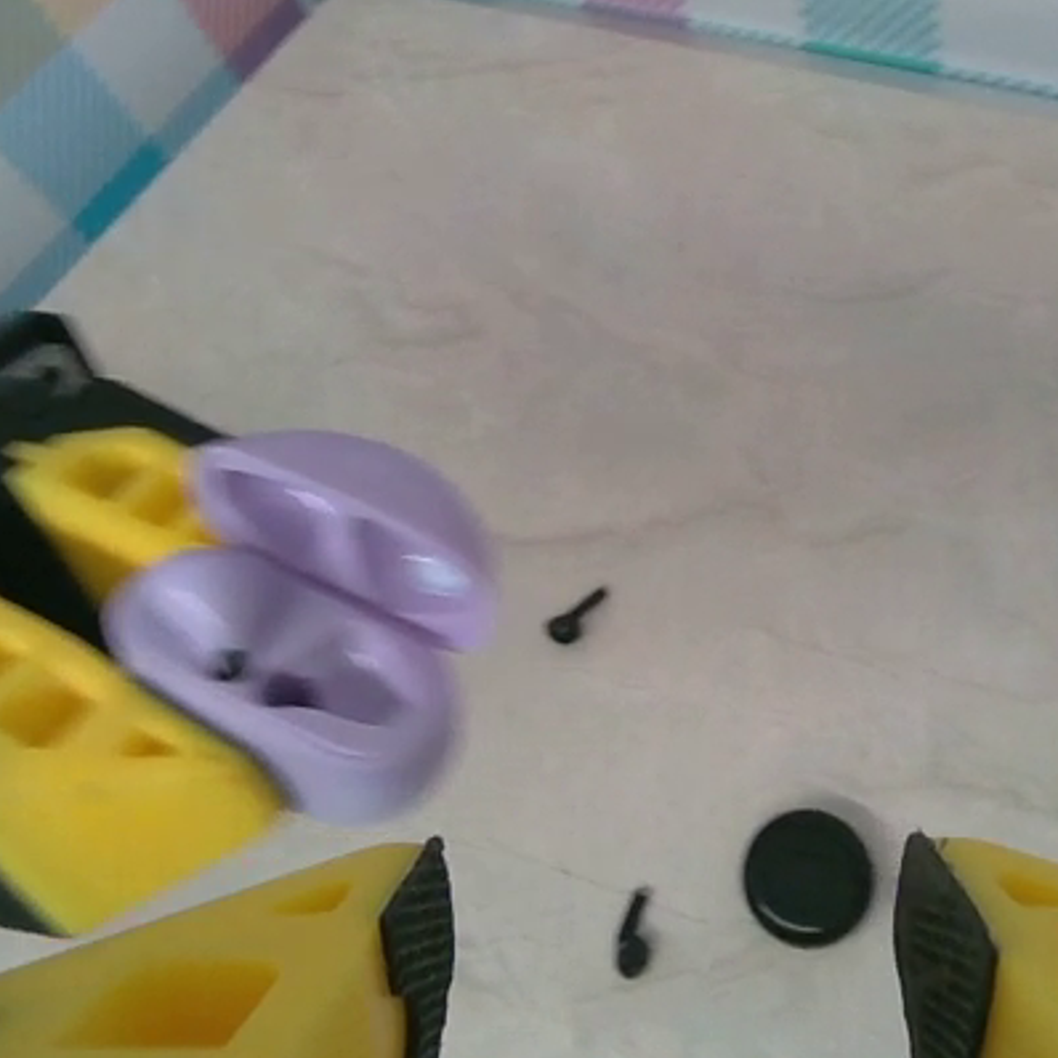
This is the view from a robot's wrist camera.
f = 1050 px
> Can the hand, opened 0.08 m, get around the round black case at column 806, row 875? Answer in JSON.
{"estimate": true}
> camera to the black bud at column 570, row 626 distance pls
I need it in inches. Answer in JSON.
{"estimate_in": 18.3}
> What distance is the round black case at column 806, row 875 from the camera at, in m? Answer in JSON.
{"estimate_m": 0.381}
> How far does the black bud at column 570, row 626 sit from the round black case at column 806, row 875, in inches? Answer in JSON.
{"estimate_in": 5.9}
